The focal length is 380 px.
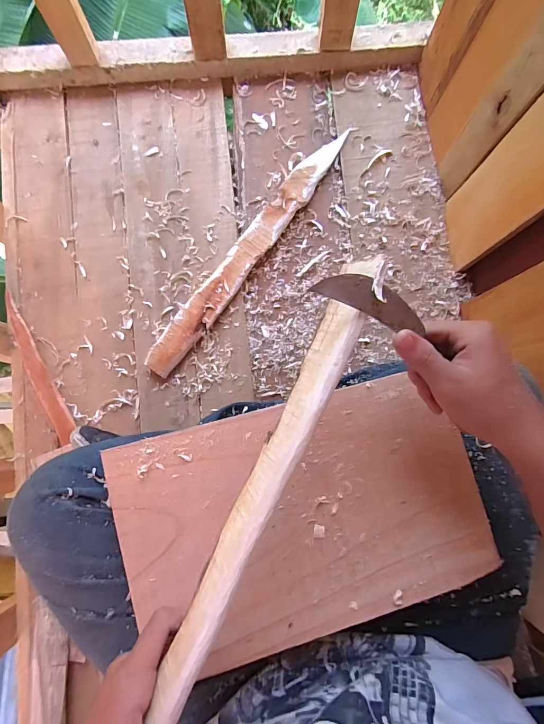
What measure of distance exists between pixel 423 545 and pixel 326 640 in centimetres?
12.9

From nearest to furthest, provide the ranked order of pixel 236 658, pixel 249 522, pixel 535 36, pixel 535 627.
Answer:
pixel 249 522 → pixel 236 658 → pixel 535 36 → pixel 535 627

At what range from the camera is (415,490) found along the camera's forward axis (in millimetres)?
365

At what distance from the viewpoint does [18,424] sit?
577 mm

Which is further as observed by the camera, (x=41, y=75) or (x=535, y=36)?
(x=41, y=75)

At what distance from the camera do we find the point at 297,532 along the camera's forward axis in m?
0.345

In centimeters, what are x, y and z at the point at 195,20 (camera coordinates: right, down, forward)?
(-11.2, -49.7, 55.5)

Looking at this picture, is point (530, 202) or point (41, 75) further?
point (41, 75)

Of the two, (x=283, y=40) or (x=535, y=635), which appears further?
(x=283, y=40)

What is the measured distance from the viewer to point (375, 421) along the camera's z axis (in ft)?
1.202

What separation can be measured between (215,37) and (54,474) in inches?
25.61

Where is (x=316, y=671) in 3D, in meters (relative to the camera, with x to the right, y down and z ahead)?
(0.041, 0.289, 0.355)

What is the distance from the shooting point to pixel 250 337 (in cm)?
59.9

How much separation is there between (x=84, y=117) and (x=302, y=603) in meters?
0.773

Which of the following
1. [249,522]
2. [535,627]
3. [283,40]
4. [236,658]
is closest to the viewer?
[249,522]

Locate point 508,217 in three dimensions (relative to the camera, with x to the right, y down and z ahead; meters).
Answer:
(0.291, -0.177, 0.470)

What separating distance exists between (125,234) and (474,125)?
53.3 cm

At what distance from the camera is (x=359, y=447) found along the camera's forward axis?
0.363m

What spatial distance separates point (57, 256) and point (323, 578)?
1.951 feet

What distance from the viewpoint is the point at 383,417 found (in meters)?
0.368

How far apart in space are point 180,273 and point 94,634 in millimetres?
473

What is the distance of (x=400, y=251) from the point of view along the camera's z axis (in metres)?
0.610

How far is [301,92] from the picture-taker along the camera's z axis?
653mm
